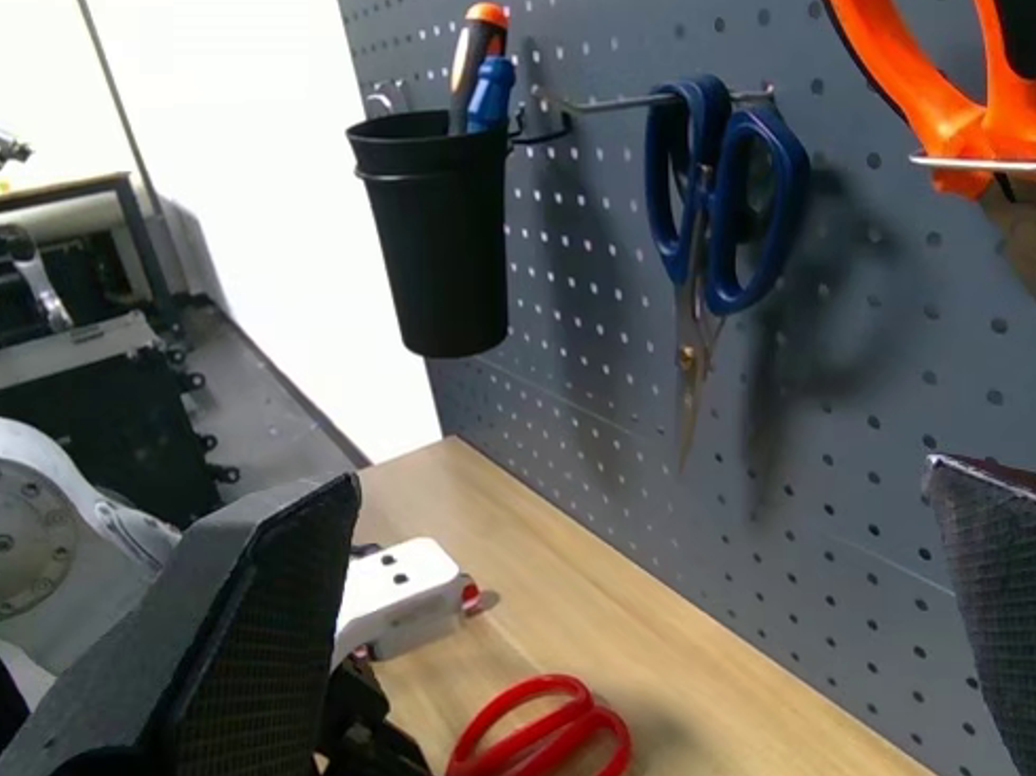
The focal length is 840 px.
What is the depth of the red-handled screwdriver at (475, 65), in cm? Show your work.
Real size ~ 6.6 cm
Opposite edges: (456, 133), (493, 3)
Size in the image = sqrt((493 - 456)**2 + (133 - 3)**2) = 135 px
Depth = focal length * real size / size in the image = 840 * 6.6 / 135 = 41.1 cm
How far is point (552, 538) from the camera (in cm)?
60.8
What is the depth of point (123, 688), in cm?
6.1
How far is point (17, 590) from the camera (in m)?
0.294
